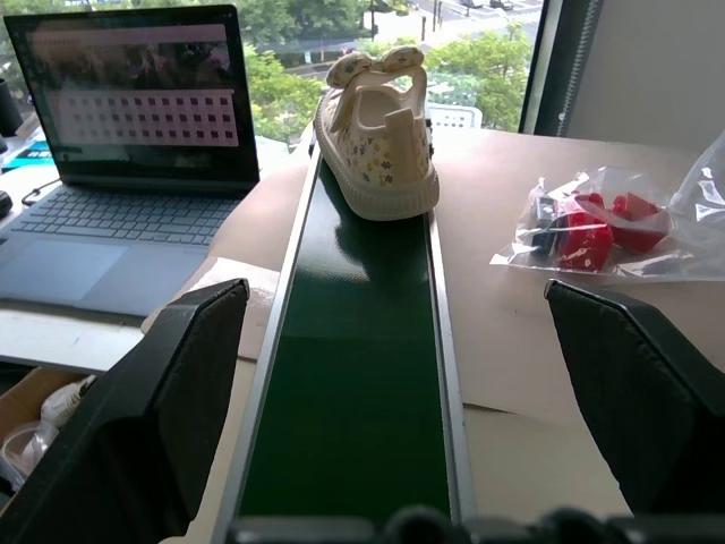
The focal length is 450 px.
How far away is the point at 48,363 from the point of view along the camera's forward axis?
0.420 m

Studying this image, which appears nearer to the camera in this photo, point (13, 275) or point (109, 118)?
point (13, 275)

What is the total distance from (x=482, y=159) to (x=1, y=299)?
55.9 cm

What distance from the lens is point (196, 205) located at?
2.088 ft

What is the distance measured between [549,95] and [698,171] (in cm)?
41.9

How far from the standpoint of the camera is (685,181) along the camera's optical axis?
368mm

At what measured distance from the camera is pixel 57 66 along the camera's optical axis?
60.8 centimetres

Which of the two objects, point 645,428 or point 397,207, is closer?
point 645,428

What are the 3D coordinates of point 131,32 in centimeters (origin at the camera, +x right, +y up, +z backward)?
(-29.9, 31.5, -57.1)

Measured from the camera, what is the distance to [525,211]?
0.392 metres

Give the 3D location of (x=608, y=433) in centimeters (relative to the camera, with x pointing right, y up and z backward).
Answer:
(4.4, -2.9, -7.9)

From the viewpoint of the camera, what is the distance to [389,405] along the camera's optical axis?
20.3 centimetres

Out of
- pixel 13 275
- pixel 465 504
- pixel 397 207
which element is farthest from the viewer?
pixel 13 275

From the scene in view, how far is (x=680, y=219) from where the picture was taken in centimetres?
33.9

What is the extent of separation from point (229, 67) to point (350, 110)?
1.059 feet

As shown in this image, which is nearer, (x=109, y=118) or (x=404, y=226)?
(x=404, y=226)

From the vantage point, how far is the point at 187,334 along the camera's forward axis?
72 millimetres

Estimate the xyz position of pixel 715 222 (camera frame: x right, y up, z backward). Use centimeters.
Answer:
(25.2, 3.7, -31.5)

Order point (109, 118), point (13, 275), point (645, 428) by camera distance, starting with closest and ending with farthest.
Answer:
1. point (645, 428)
2. point (13, 275)
3. point (109, 118)

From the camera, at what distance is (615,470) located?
76mm

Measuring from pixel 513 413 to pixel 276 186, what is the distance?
0.315 metres

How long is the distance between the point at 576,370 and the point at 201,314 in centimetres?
7.5

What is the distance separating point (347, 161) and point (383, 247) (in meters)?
0.073
